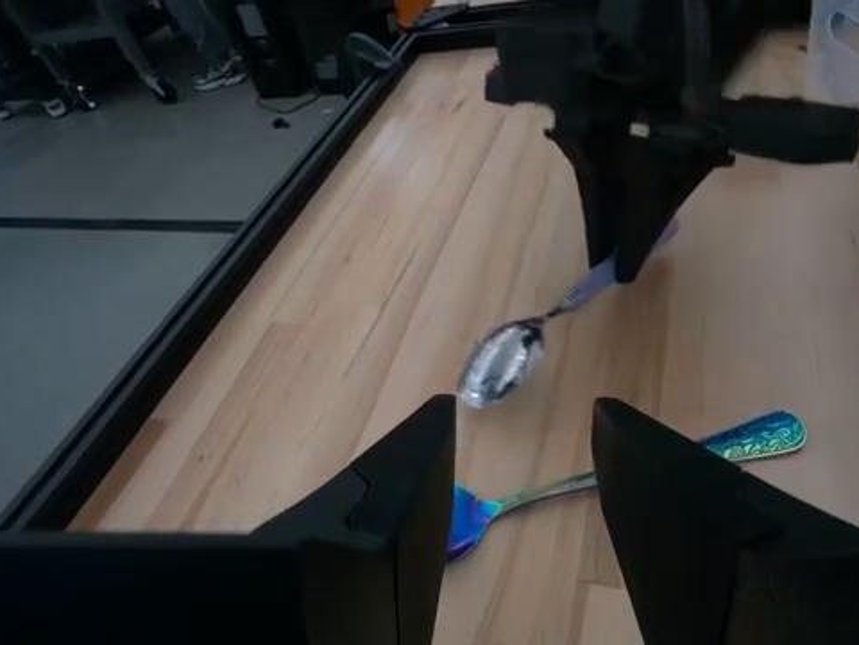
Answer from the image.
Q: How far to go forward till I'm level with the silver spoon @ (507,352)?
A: Roughly 15.8 centimeters
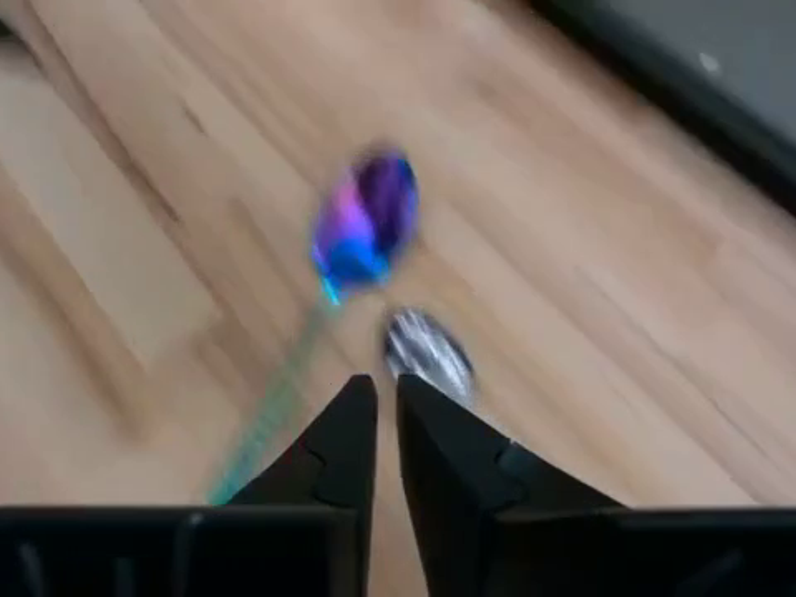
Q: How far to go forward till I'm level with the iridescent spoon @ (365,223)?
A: Roughly 13.5 centimeters
